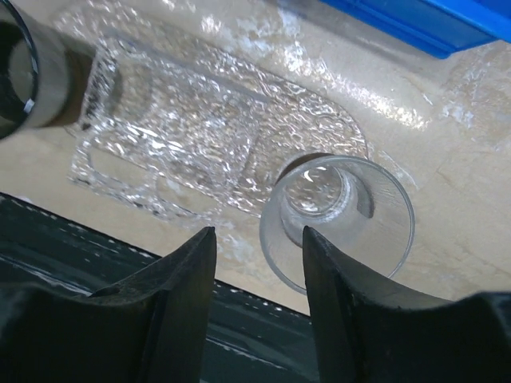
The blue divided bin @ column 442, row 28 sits 0.185 m from the gripper's fingertips.
